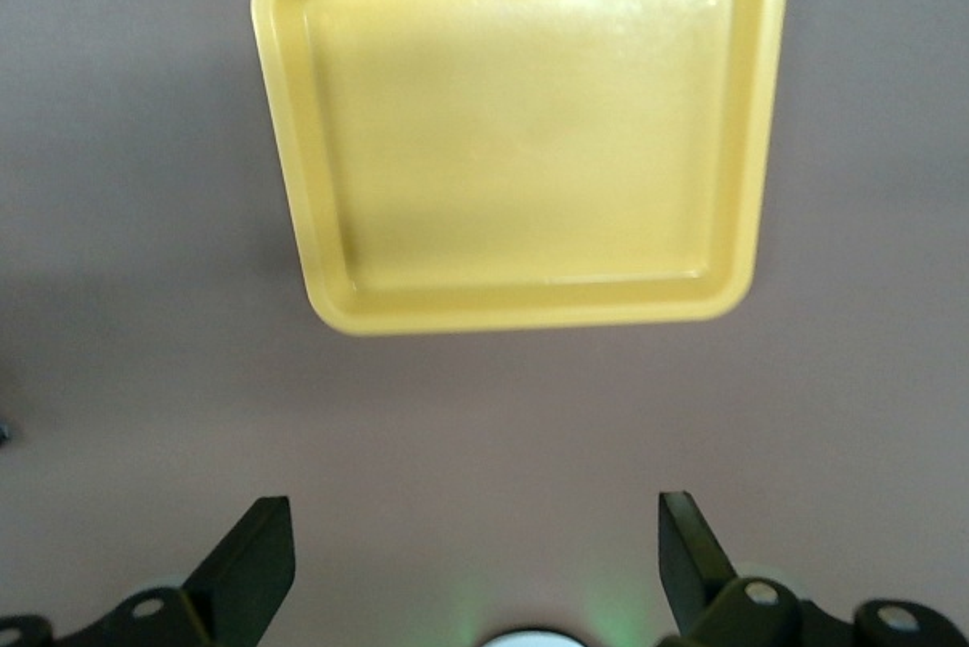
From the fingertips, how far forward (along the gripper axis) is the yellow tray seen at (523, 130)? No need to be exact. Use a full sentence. Measured along the approach axis, the fingertips are short of the yellow tray seen at (523, 130) by 294 mm.
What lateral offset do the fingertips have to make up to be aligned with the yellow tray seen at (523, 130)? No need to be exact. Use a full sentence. The TCP must translate sideways to align with the yellow tray seen at (523, 130), by 18 mm right.
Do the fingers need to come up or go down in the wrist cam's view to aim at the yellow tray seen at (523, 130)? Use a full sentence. Aiming the end effector at the yellow tray seen at (523, 130) requires, in the camera image, a move up.
